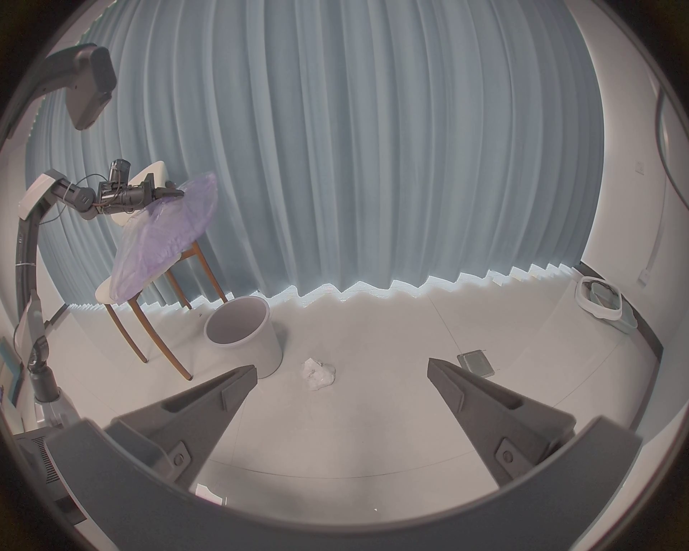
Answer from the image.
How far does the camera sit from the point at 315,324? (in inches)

32.1 in.

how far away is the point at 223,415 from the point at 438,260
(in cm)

102.2 cm.

